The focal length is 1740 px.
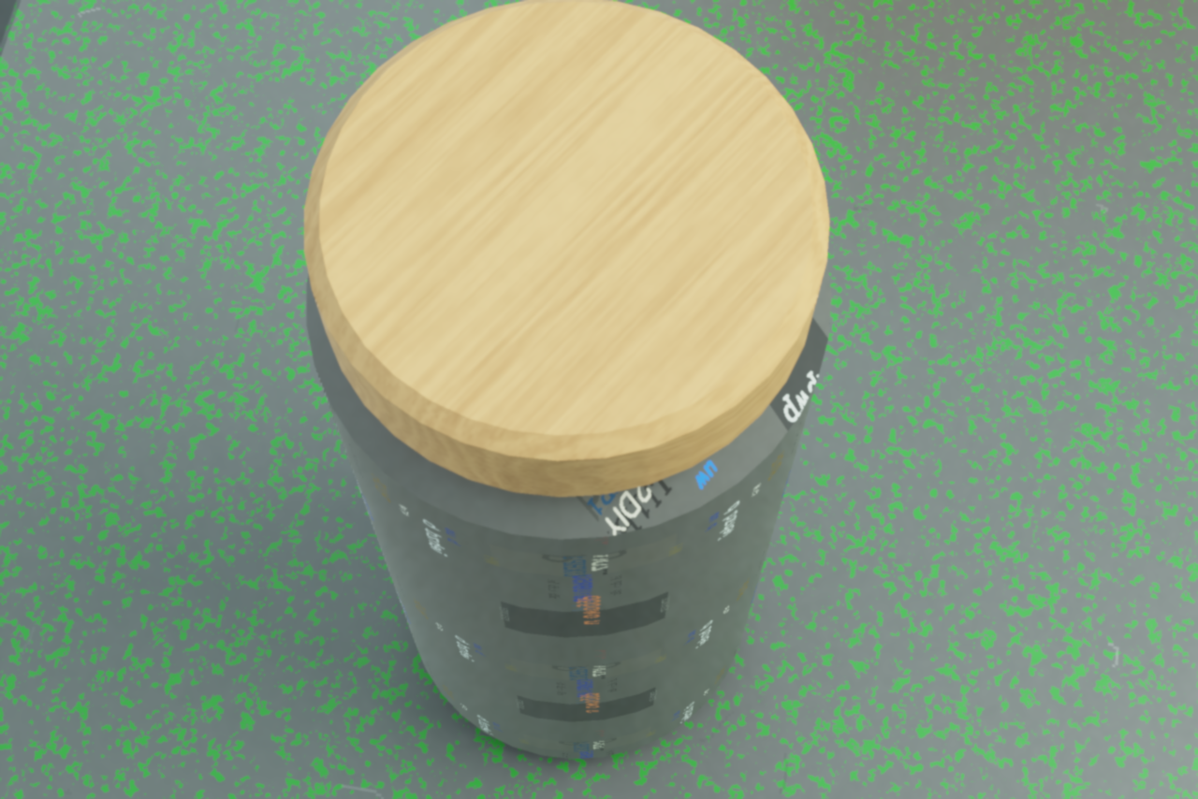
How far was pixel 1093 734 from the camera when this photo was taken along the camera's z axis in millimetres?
314

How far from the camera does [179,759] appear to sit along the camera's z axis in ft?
1.025

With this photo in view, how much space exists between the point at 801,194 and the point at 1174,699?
0.561 ft

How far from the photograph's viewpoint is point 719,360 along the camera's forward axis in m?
0.181

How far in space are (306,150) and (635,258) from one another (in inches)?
7.53

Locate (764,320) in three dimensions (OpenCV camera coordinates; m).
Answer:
(0.017, -0.008, 0.183)

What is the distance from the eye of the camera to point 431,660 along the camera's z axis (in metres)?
0.288

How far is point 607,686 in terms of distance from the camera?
0.850 ft

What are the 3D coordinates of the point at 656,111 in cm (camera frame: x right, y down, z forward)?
(0.6, -3.2, 19.3)

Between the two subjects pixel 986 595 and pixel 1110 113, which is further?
pixel 1110 113

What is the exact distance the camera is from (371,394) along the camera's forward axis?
0.610 ft

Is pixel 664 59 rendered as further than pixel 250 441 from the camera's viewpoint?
No

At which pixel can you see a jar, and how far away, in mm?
(570, 355), 181 mm

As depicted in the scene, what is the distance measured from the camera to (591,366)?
181 mm

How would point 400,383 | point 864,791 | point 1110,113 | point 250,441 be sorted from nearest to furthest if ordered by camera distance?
point 400,383
point 864,791
point 250,441
point 1110,113

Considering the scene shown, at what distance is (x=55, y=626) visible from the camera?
32.2cm

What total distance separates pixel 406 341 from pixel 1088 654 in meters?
0.185

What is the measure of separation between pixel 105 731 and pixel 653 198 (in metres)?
0.178
